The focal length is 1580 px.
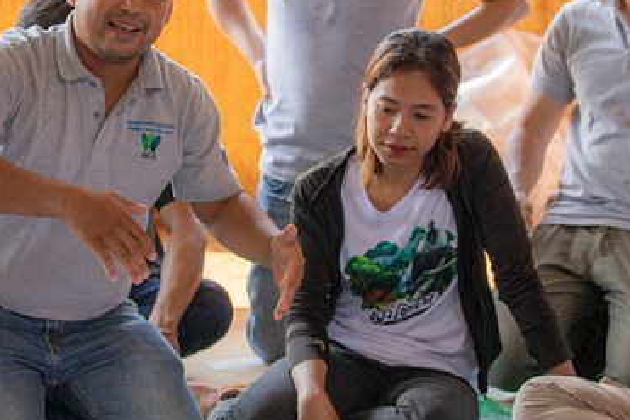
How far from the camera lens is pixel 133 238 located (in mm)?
2683

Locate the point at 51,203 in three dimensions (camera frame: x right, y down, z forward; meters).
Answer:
(-0.48, -0.01, 2.83)

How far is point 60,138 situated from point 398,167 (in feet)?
2.86

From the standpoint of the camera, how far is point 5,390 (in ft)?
11.0

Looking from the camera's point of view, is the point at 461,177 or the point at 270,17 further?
the point at 270,17

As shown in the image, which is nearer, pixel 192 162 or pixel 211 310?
pixel 192 162

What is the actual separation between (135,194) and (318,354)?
2.00 feet

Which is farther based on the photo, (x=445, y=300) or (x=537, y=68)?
(x=537, y=68)

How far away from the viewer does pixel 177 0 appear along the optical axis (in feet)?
20.8

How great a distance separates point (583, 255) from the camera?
428 cm

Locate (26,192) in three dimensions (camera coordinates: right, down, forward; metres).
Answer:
(-0.54, -0.03, 2.90)

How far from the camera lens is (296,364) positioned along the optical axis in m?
3.70

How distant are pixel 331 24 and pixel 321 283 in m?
0.91

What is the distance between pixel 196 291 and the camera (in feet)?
13.7

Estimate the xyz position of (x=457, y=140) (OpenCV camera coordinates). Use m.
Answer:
(0.34, -0.17, 3.80)

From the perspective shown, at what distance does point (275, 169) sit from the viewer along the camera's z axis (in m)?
4.47

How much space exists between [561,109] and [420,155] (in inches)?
35.2

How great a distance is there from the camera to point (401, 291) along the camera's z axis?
3783 mm

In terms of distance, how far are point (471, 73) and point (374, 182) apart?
229 cm

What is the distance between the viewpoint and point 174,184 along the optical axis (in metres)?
3.58

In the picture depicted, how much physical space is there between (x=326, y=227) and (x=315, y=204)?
60 mm
